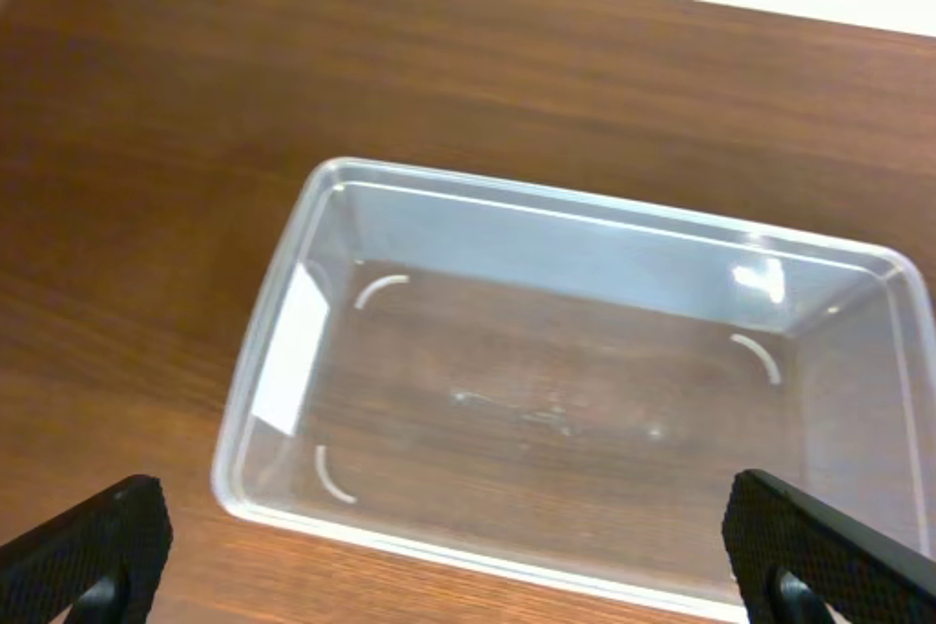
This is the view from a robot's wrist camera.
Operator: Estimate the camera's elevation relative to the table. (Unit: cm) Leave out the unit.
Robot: 36.3
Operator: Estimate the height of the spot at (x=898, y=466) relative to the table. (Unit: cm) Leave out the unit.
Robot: 7.8
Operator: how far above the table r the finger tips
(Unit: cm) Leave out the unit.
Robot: 26.2
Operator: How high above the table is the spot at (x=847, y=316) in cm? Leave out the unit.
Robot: 5.8
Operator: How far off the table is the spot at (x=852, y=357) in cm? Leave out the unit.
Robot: 5.6
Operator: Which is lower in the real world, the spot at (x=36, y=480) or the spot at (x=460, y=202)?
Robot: spot at (x=36, y=480)
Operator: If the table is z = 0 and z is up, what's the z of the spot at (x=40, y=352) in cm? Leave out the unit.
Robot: 0.0
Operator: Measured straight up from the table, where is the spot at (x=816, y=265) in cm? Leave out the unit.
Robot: 8.4
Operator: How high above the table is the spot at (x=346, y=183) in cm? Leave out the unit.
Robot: 8.7
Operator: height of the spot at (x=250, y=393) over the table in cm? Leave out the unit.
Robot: 9.3
